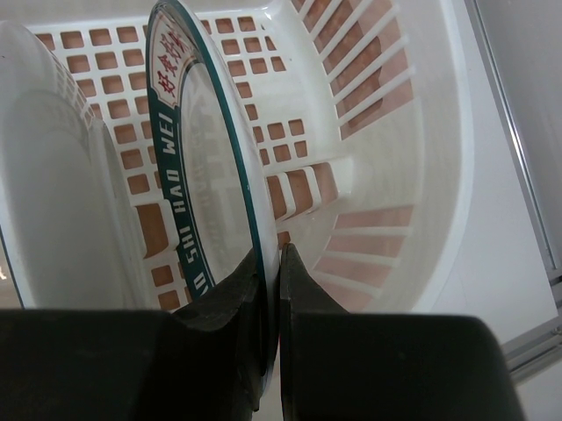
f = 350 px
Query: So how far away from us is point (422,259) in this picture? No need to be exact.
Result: The distance between the lens and point (422,259) is 19 cm.
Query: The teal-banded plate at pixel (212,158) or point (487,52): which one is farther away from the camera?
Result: Looking at the teal-banded plate at pixel (212,158) and point (487,52), the one further back is point (487,52).
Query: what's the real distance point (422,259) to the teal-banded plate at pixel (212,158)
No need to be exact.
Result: distance from point (422,259) to the teal-banded plate at pixel (212,158) is roughly 13 cm
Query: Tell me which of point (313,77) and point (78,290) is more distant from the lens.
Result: Looking at point (313,77) and point (78,290), the one further back is point (313,77).
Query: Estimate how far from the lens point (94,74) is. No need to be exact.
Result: Seen from the camera, point (94,74) lies at a depth of 29 cm.
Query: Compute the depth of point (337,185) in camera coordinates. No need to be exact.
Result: The camera is separated from point (337,185) by 30 cm.
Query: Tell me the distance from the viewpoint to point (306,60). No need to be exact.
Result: Point (306,60) is at a depth of 33 cm.
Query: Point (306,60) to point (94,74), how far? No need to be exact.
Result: Measured point to point, point (306,60) and point (94,74) are 19 cm apart.
